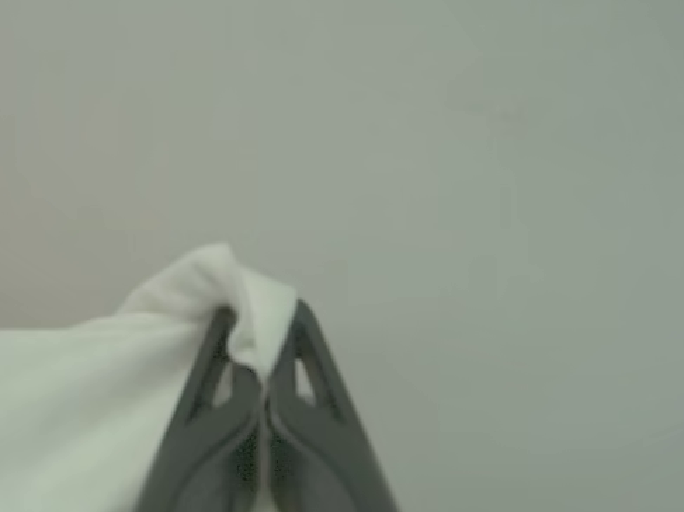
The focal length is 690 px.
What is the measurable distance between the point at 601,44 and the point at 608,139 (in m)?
0.04

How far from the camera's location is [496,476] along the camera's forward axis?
316mm

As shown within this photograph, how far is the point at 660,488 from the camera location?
31.6 centimetres

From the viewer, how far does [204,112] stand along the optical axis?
27.3 cm

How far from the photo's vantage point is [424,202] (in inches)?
11.12

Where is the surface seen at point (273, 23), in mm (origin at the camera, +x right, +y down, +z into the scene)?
(-27, -90, 265)

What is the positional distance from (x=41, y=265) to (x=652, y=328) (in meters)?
0.26

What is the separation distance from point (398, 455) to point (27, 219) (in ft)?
0.65

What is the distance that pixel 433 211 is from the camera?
283 mm

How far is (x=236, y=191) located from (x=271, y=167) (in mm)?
18

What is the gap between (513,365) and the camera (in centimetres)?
30.1

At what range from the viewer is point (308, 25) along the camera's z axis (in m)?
0.27

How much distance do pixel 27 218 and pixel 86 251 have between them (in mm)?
30

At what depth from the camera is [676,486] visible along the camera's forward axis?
0.32 meters

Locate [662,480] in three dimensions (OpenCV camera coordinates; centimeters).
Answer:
(14.0, 9.9, 31.5)

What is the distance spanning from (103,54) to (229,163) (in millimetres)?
67

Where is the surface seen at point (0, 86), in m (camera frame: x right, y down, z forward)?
(-0.141, -0.071, 0.270)

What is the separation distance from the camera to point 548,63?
26.8 cm
